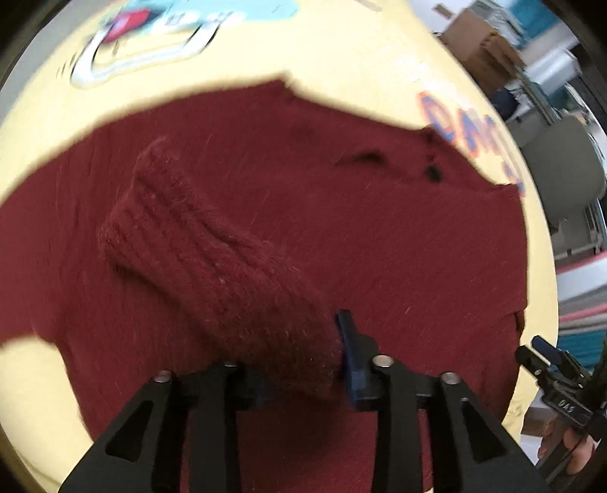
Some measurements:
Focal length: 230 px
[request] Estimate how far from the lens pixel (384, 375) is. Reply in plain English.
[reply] It's roughly 3 in from the lens.
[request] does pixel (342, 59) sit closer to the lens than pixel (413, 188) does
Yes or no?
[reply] No
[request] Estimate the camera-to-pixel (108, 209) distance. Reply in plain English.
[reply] 4 in, roughly.
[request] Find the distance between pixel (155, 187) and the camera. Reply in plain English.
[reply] The depth is 4 in.
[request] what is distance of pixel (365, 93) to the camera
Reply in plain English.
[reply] Close to 8 in.
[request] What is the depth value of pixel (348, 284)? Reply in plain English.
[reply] Estimated at 5 in.
